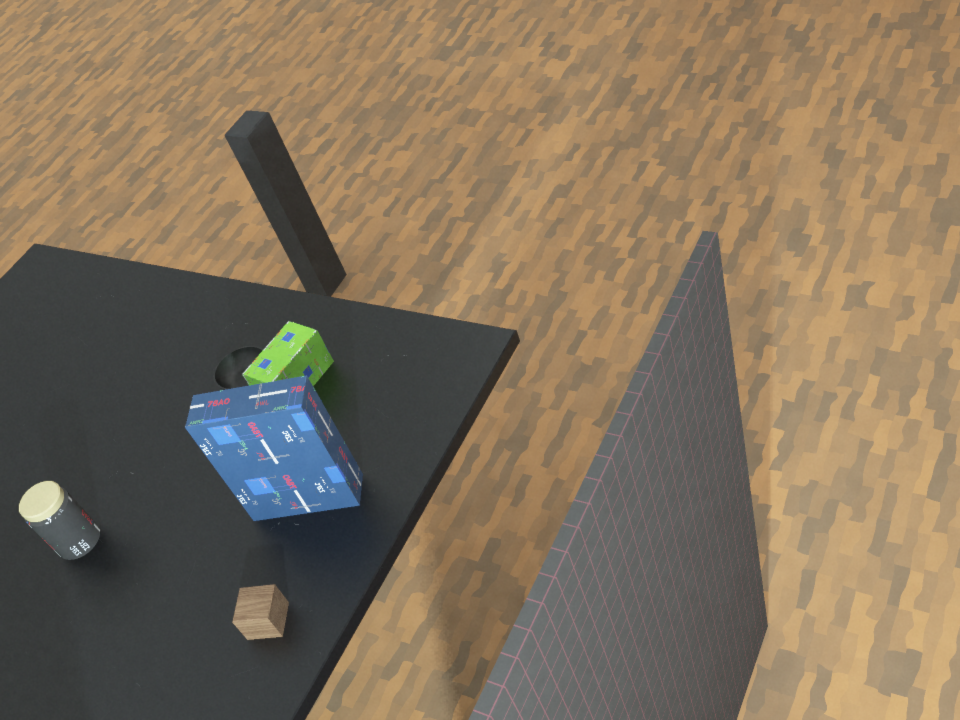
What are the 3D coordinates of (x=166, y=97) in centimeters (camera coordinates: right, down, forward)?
(-123.2, -103.2, 418.4)

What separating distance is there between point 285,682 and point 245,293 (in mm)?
797

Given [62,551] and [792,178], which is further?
[792,178]

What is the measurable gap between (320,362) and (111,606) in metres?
0.485

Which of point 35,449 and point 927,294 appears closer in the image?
point 35,449

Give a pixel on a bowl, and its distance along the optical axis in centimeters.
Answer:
(235, 367), 179.8 centimeters

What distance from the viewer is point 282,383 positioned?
1.418m

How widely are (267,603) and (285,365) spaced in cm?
40.8

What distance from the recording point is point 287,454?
145.2cm

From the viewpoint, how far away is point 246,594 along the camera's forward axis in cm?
142.2

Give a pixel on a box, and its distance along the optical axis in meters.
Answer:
(291,357), 1.674 meters

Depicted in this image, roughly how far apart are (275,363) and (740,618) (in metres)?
0.919

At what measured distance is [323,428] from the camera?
1.446 m

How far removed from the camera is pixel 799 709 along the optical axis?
197.6 cm

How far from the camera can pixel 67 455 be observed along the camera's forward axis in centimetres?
177.1

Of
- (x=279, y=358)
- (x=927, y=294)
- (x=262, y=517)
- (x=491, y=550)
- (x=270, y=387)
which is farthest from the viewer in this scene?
(x=927, y=294)

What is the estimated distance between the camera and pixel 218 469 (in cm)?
147.8

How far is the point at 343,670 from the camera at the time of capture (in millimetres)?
2277

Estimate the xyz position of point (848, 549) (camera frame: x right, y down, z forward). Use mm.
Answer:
(749, 385, 2164)
